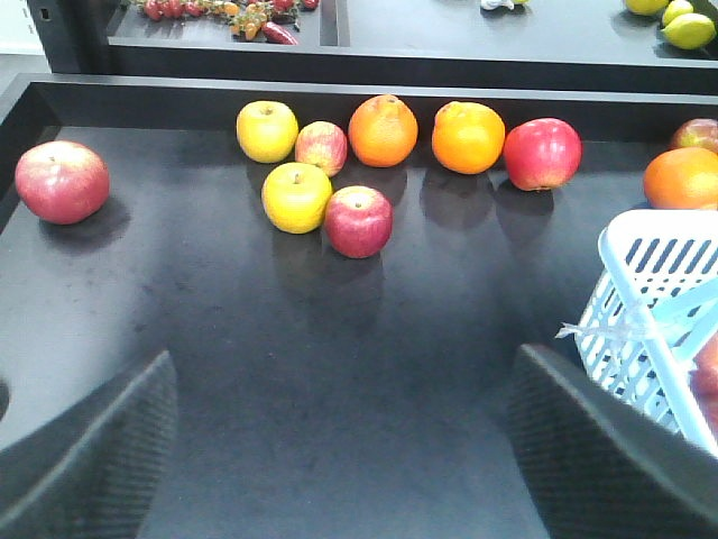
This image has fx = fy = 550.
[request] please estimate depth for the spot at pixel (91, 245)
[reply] ~62.2 centimeters
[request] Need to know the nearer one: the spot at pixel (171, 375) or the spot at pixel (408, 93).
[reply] the spot at pixel (171, 375)
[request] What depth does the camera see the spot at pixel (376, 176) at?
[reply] ~73.8 centimeters
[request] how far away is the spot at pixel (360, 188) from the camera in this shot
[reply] ~62.5 centimeters
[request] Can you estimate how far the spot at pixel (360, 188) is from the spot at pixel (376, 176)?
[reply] ~11.8 centimeters
